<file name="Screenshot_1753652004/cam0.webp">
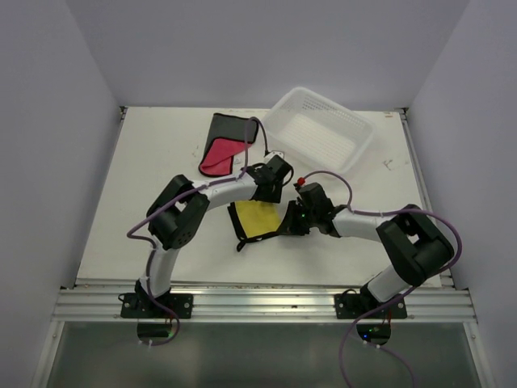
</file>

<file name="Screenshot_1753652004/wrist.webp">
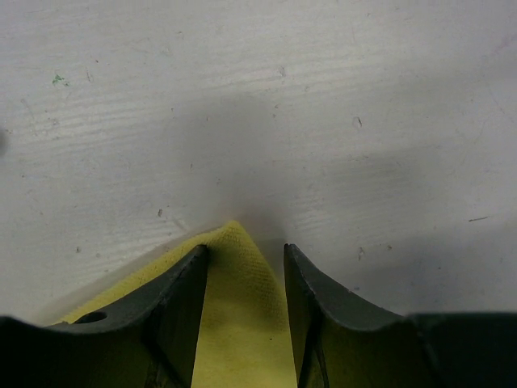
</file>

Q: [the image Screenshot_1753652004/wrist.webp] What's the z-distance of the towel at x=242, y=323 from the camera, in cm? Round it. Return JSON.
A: {"result_cm": 16}
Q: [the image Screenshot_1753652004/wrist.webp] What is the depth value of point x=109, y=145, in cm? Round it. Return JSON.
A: {"result_cm": 14}
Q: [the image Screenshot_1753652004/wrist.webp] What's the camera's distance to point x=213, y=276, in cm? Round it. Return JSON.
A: {"result_cm": 15}
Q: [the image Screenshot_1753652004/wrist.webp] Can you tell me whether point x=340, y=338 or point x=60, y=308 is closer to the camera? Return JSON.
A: {"result": "point x=340, y=338"}
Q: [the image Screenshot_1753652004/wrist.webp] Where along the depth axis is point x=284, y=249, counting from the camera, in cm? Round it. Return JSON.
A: {"result_cm": 15}
